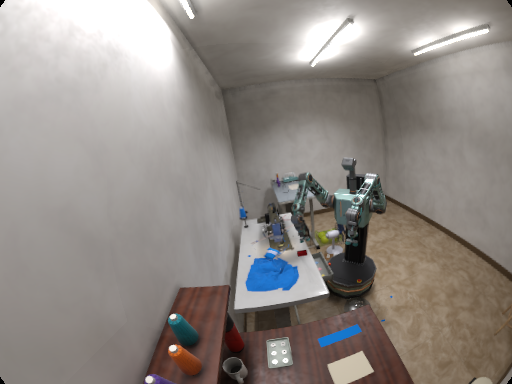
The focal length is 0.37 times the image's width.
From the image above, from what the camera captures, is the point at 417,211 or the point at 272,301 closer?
the point at 272,301

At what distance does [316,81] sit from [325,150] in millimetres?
1308

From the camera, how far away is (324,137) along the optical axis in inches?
127.42

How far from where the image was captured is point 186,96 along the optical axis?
108.0cm

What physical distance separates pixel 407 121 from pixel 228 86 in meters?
3.159

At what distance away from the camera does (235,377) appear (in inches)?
18.89

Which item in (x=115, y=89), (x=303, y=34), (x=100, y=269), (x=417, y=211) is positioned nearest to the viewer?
(x=100, y=269)

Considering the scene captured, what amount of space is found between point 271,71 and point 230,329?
2.912 meters

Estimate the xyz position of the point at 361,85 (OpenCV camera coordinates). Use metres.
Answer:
(2.078, -2.098, 2.939)

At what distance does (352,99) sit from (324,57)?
1.465 metres

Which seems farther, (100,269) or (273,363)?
(273,363)

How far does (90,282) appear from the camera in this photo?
0.820 feet

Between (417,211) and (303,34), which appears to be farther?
(417,211)

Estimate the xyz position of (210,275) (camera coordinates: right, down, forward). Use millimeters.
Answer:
(-261, 480, 1001)

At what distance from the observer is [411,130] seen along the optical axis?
2376 millimetres

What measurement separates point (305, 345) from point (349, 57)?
116.20 inches

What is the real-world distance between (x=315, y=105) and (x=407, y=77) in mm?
1807

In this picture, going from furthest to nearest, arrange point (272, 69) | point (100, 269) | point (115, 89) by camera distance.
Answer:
point (272, 69) → point (115, 89) → point (100, 269)

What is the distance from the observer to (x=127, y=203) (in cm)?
44.4

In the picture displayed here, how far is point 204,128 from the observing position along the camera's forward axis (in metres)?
1.474

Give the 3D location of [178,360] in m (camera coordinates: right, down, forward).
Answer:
(-0.164, 0.356, 0.266)

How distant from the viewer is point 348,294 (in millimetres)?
1524

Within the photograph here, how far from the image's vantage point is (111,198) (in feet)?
1.247
